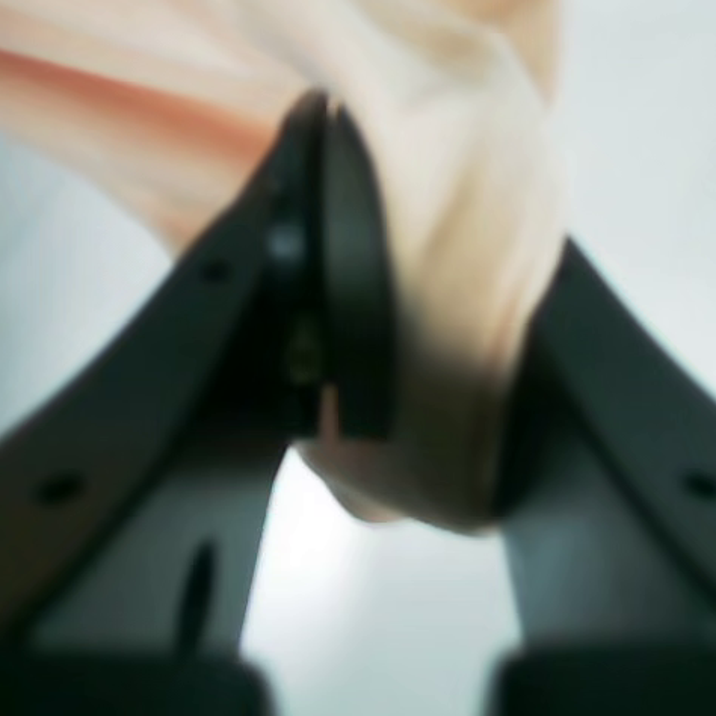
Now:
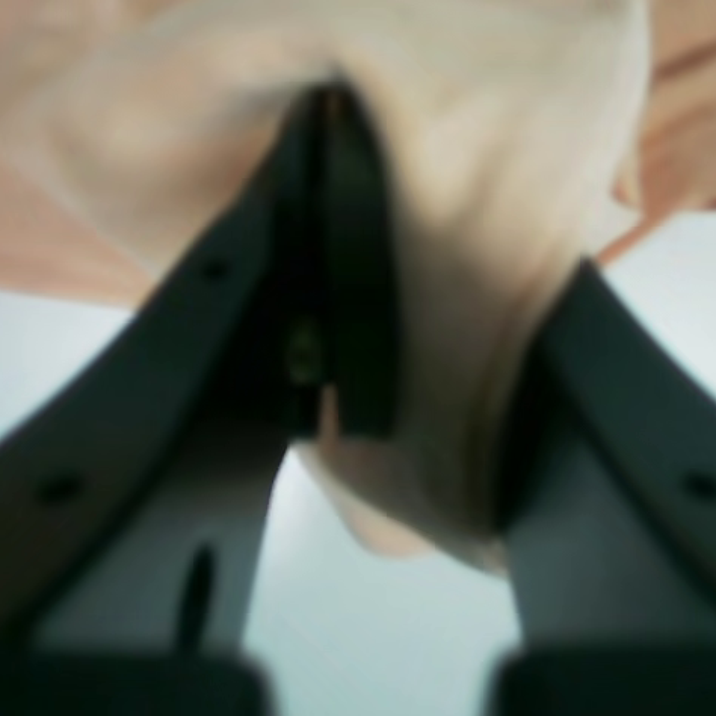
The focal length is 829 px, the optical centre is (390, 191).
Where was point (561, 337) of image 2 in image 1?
on the gripper
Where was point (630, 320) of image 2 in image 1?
on the gripper
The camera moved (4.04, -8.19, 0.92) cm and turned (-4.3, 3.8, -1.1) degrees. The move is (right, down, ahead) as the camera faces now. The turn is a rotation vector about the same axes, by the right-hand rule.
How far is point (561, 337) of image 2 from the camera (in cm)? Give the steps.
Same point in image 1: it moves with the camera, so can't triangulate
Depth ≈ 7.8 cm
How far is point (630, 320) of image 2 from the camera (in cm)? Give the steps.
Same point in image 1: it moves with the camera, so can't triangulate
Depth ≈ 8.1 cm
